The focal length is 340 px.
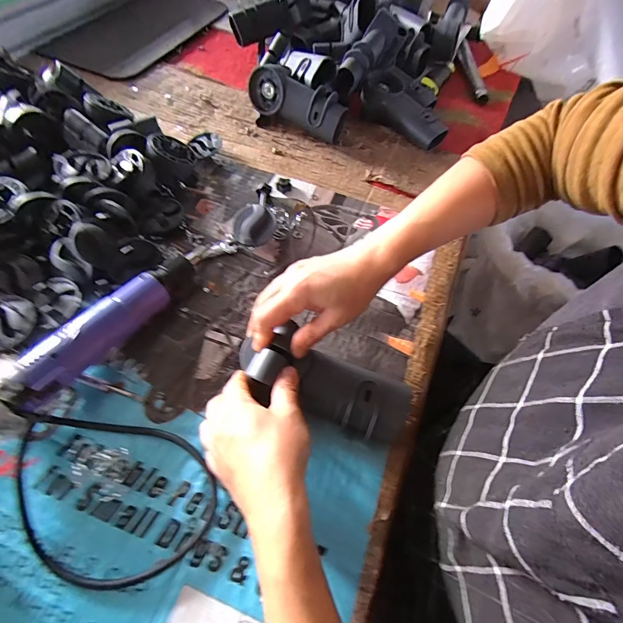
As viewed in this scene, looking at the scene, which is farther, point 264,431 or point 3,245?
point 3,245

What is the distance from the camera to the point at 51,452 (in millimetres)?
303

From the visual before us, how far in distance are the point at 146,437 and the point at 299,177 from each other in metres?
0.394

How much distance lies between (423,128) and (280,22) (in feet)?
1.208

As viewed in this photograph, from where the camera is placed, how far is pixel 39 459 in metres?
0.300

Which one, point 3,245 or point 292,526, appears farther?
point 3,245

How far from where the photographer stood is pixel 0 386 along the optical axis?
27.4 centimetres

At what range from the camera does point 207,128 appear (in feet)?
1.842

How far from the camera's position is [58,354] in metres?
0.300

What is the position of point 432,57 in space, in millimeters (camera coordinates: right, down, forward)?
(241, -506, 684)

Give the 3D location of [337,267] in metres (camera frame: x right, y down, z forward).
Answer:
(0.022, -0.037, 0.288)

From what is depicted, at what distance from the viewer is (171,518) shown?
0.934 feet

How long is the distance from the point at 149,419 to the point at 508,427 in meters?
0.295

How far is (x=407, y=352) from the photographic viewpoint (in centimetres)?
37.7

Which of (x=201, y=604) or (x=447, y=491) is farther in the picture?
(x=201, y=604)

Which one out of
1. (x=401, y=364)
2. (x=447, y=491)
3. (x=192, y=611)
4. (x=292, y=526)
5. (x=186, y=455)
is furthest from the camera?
(x=401, y=364)

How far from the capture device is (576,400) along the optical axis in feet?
0.586

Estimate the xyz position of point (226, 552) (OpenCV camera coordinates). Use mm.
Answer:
(-68, 194, 277)

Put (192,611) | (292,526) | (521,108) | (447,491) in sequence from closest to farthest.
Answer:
1. (292,526)
2. (447,491)
3. (192,611)
4. (521,108)

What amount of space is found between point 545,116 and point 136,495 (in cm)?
46.3

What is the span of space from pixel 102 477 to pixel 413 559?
30.3 cm

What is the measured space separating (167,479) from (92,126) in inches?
18.81

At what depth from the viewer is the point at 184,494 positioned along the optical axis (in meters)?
0.294
